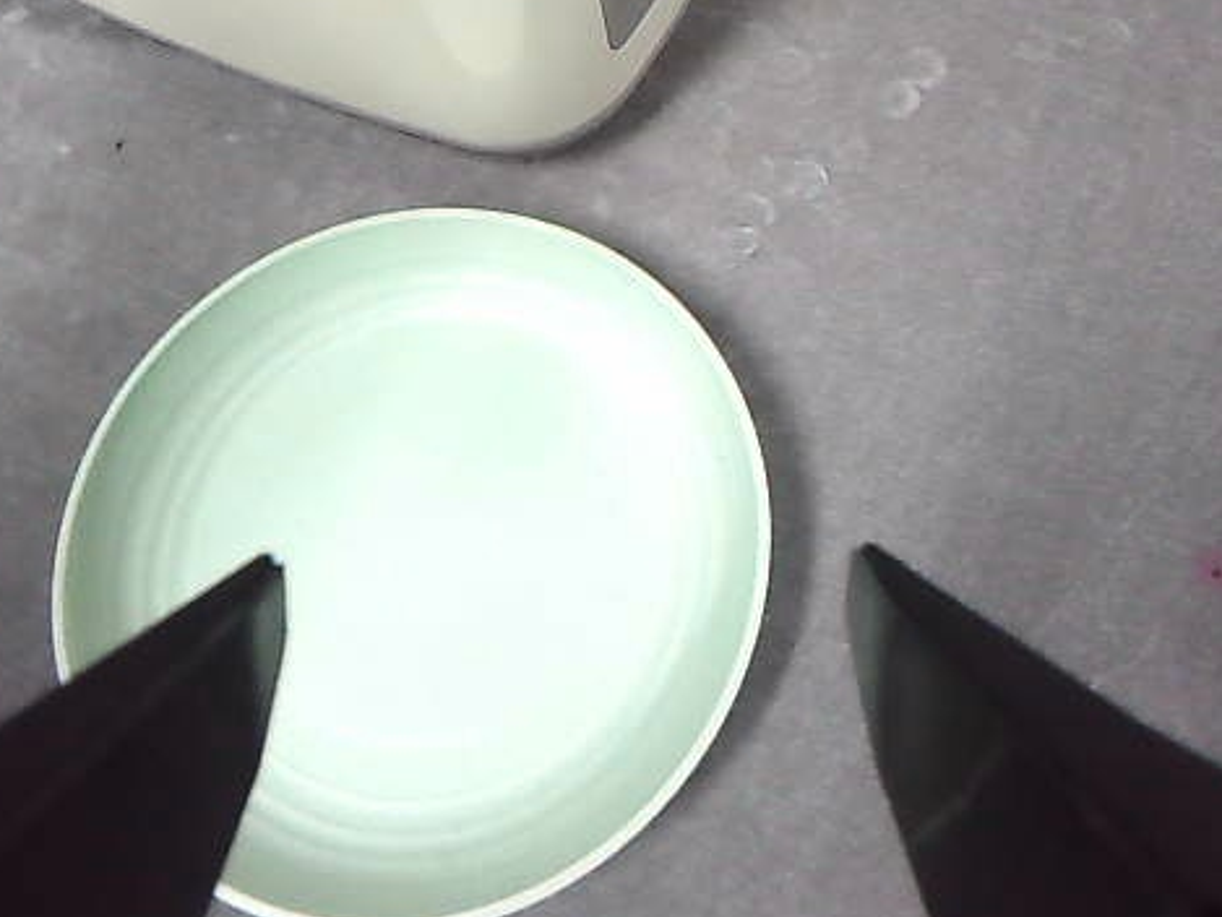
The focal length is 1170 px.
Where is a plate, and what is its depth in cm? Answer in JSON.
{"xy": [412, 561], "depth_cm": 34.2}
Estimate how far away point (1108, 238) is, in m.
0.360
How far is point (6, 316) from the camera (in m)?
0.404
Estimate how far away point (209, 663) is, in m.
0.100
